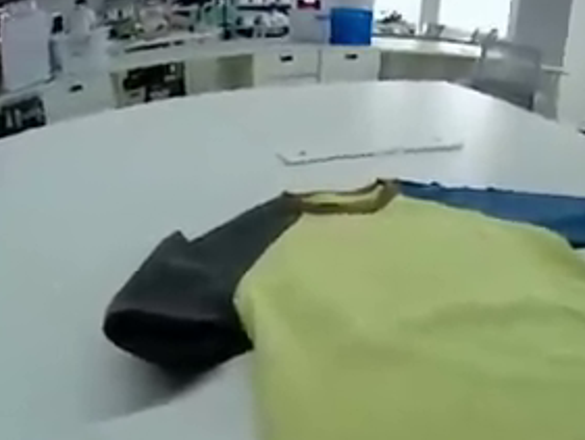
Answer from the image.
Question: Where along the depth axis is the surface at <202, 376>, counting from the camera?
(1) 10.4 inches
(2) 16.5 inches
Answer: 1

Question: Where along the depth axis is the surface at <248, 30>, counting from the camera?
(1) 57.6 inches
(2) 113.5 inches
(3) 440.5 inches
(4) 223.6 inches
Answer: 4

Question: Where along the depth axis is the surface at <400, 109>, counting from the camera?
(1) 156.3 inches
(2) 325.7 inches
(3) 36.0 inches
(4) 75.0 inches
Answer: 3

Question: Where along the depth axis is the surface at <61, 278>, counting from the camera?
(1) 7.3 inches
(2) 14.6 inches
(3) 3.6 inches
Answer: 2

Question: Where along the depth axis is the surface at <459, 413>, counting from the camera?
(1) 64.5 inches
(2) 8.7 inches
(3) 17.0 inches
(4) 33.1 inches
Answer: 2

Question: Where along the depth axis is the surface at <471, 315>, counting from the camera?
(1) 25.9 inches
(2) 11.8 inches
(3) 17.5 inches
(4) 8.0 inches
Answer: 2

